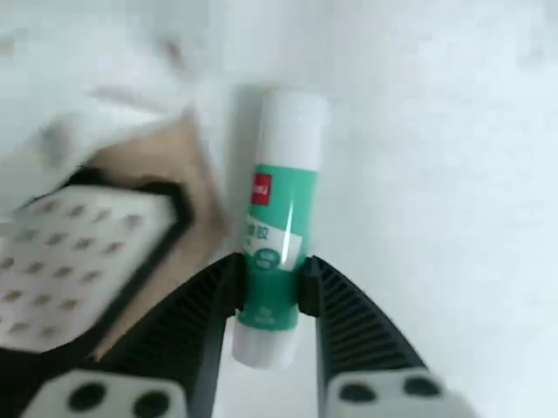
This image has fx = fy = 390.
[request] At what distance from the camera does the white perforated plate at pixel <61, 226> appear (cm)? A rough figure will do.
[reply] 12 centimeters
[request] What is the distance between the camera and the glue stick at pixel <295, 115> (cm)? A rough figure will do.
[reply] 13 centimeters
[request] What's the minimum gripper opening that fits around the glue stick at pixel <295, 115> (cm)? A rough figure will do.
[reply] 2 centimeters
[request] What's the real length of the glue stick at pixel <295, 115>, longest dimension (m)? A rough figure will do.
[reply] 0.10 meters
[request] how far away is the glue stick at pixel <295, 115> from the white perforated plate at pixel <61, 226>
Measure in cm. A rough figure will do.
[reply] 8 centimeters
